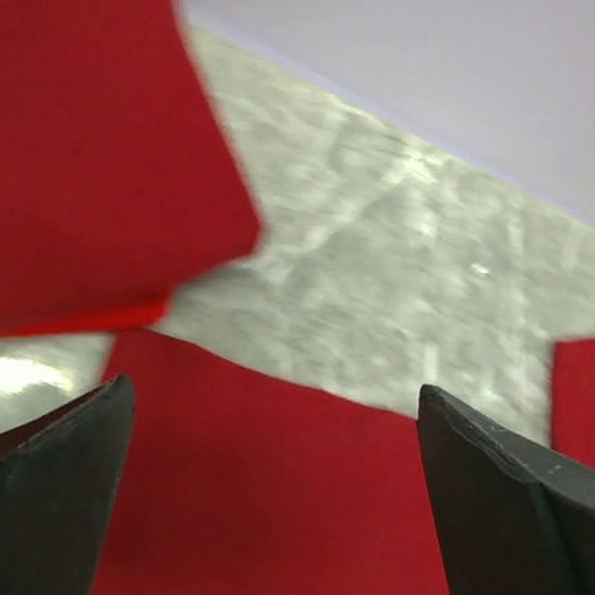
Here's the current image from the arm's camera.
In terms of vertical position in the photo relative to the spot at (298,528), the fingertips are further up.
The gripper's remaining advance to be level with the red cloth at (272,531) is 0.034 m.
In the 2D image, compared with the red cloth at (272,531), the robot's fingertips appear higher.
